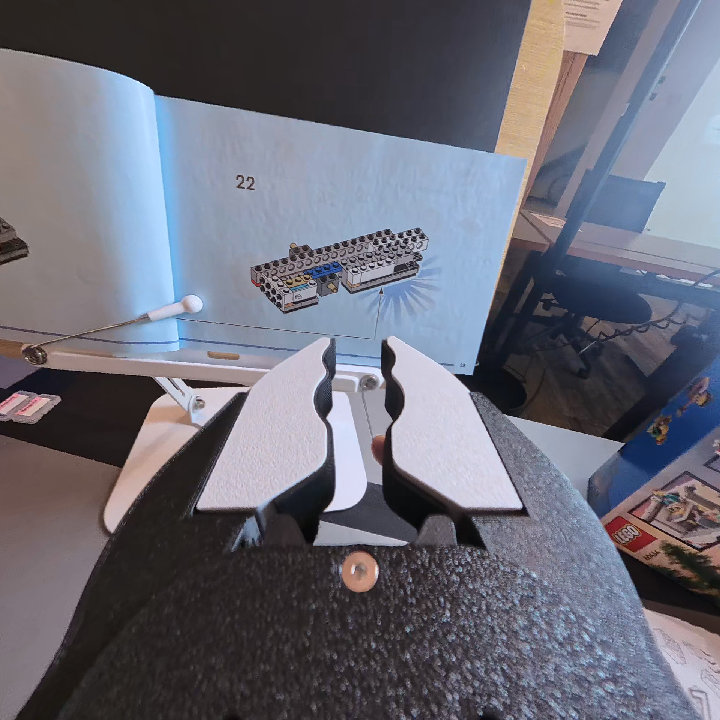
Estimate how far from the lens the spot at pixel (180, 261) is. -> Estimated at 0.167 metres.
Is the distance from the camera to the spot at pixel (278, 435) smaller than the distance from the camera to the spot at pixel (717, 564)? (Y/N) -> Y
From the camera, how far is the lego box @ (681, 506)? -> Approximately 0.243 metres.
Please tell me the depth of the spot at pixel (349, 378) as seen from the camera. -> It's about 0.186 metres away.
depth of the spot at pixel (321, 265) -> Depth: 0.174 metres.
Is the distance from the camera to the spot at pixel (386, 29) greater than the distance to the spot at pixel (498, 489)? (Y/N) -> Y
